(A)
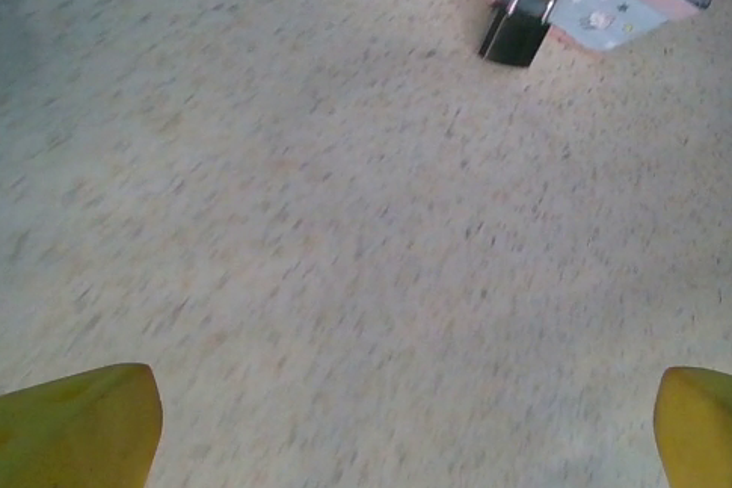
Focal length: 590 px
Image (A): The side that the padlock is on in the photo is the right.
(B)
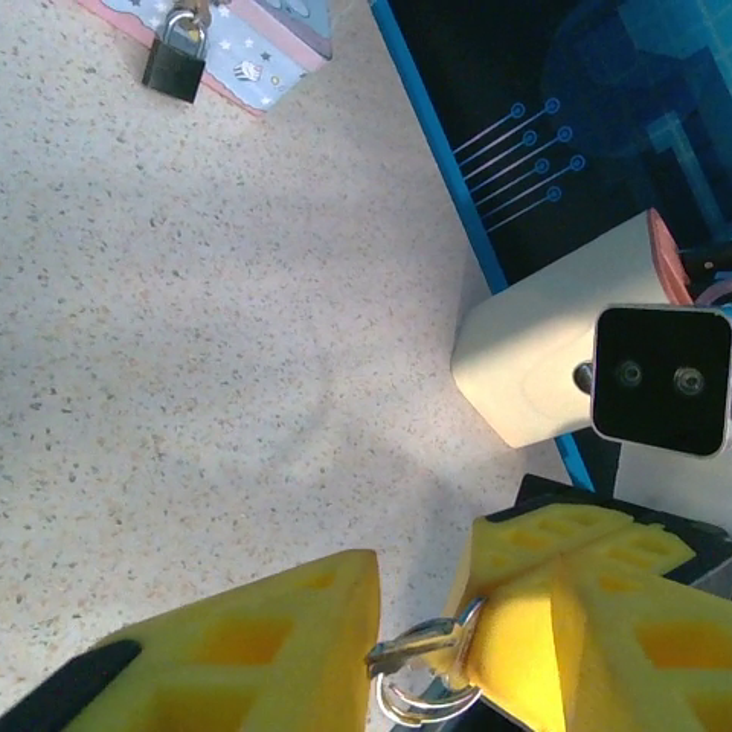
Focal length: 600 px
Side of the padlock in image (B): left.
